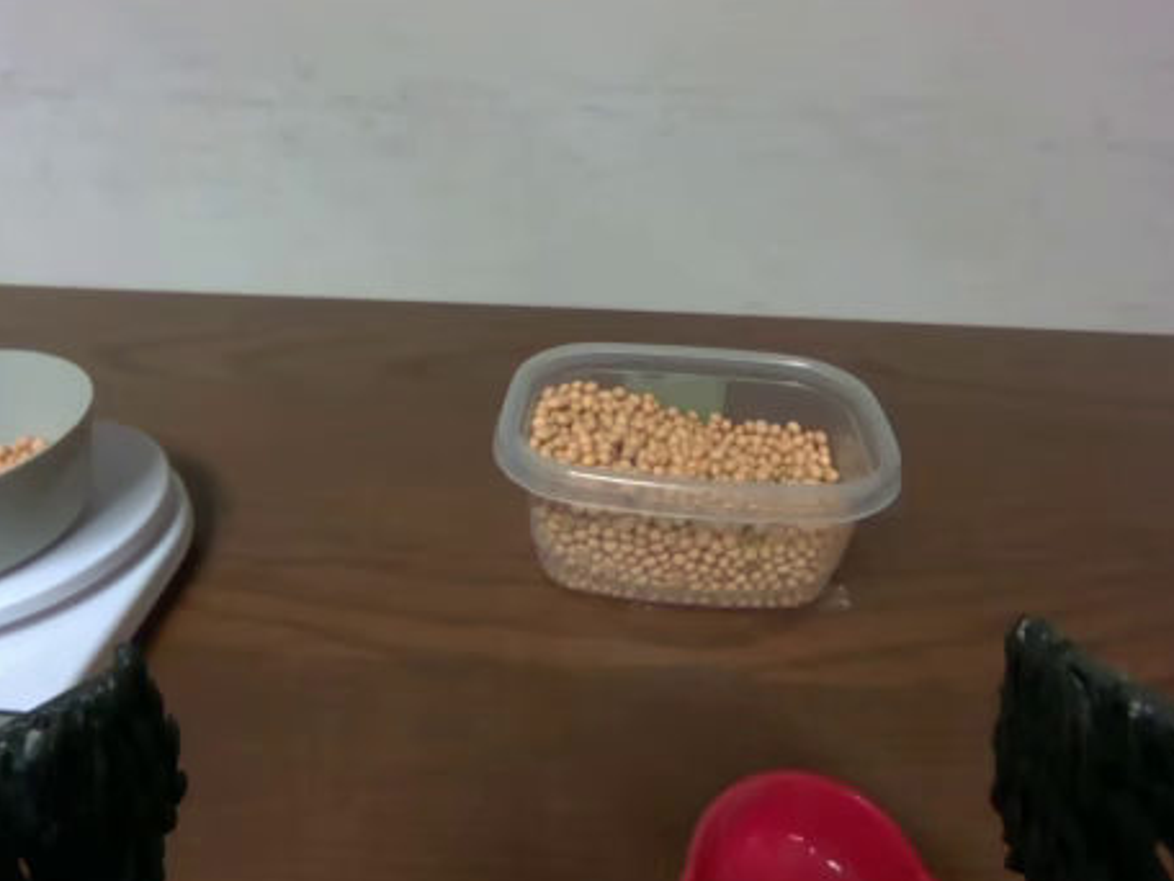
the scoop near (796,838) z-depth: 9.6 inches
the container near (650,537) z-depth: 12.9 inches
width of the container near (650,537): 5.9 inches
